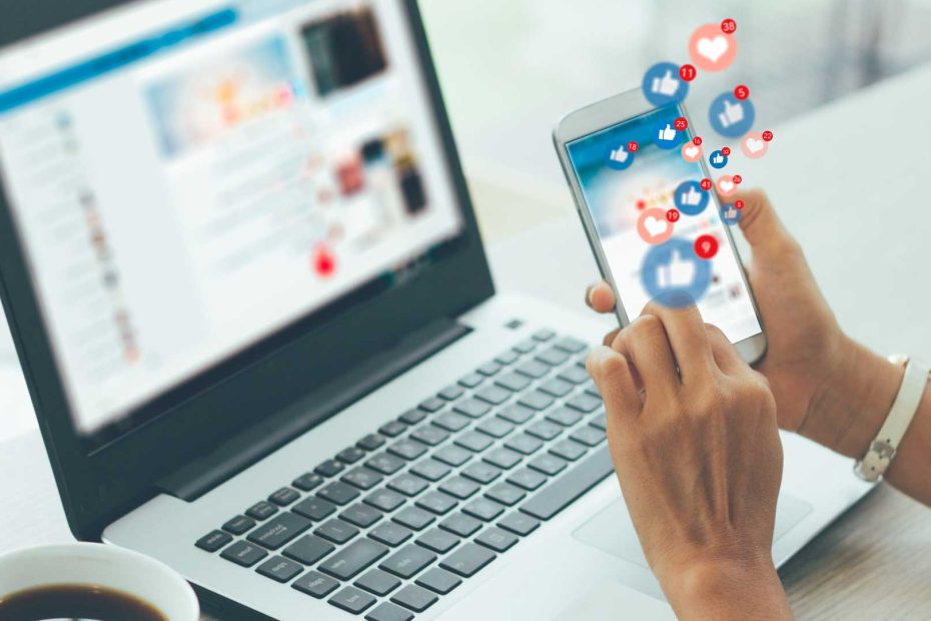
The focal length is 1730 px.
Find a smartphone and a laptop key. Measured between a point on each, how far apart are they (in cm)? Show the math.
Smartphone: at (643, 217), depth ~ 84.3 cm
Laptop key: at (570, 486), depth ~ 84.0 cm
Difference across the image ~ 13.5 cm
Depth difference = 84.3 - 84.0 = 0.3 cm
Total distance = sqrt(difference across the image**2 + depth difference**2) = sqrt(13.5**2 + 0.3**2) = 13.5 cm
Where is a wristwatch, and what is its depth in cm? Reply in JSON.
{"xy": [895, 420], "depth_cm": 87.2}
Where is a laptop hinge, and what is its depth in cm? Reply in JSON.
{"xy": [308, 413], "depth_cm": 89.2}
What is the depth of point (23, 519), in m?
0.87
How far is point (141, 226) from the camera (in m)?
0.82
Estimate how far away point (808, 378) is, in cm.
87.9
